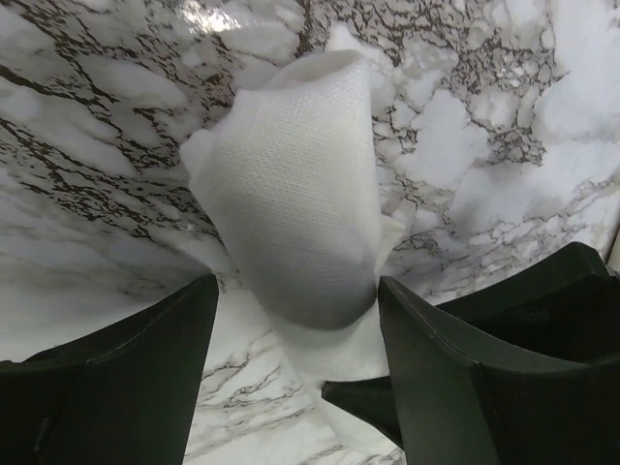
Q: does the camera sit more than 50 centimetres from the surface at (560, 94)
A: No.
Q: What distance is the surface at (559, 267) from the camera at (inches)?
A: Depth: 6.3 inches.
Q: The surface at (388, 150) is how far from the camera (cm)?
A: 16.5 centimetres.
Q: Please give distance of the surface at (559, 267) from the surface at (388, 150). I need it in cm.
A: Close to 8.8 centimetres.
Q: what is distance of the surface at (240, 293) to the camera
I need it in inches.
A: Roughly 6.4 inches from the viewpoint.
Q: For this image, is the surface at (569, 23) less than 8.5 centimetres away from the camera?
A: No.
